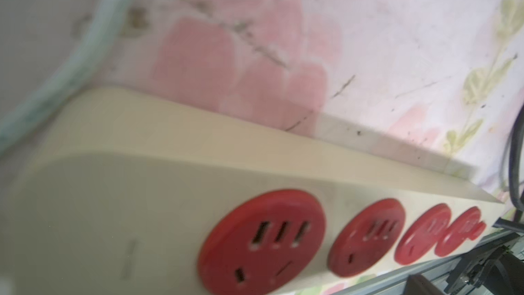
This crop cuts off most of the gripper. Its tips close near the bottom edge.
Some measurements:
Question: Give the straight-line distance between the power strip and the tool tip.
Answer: about 6.7 centimeters

